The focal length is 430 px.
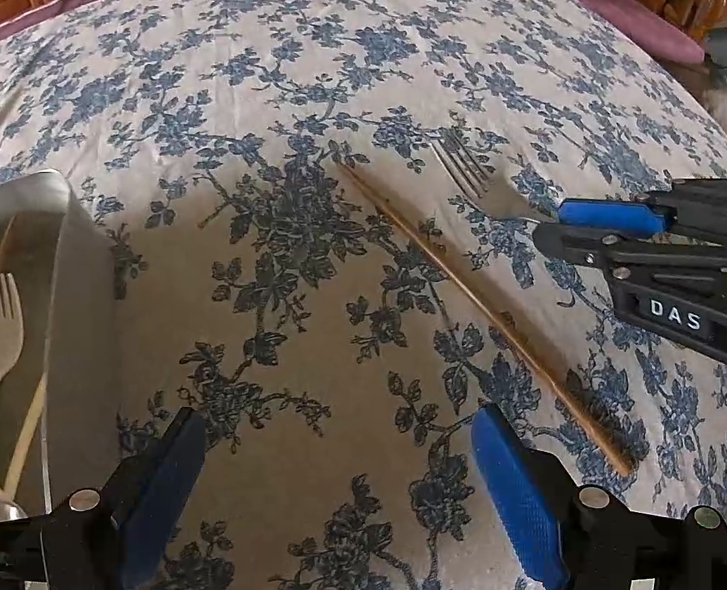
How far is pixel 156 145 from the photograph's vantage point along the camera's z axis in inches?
9.04

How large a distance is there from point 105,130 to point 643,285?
0.308 metres

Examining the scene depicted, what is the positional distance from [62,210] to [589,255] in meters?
0.236

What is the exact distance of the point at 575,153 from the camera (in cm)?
25.3

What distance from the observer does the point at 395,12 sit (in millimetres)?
341

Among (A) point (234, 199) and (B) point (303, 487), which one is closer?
(B) point (303, 487)

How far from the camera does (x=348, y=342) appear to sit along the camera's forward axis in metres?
0.175

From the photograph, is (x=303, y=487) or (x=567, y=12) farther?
(x=567, y=12)

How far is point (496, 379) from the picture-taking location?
17.2 cm

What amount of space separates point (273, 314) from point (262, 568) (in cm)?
10.3

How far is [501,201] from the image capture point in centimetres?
22.2

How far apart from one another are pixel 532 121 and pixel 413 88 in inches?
3.37

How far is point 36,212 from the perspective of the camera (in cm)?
15.7

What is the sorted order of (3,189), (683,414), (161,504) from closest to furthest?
1. (161,504)
2. (3,189)
3. (683,414)

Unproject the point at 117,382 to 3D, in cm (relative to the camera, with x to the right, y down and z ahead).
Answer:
(-10.3, 3.7, 15.7)

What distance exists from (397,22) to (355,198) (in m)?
0.230

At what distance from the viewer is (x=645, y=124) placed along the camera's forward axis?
0.289m

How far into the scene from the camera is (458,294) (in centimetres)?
19.1

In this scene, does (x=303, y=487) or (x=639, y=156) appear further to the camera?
(x=639, y=156)

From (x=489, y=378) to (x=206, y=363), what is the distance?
0.382 feet

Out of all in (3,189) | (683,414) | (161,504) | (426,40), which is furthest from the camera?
(426,40)

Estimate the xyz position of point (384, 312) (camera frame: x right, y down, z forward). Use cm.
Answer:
(0.9, 0.7, 18.4)

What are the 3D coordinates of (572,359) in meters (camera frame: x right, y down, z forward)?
(0.095, 0.029, 0.178)
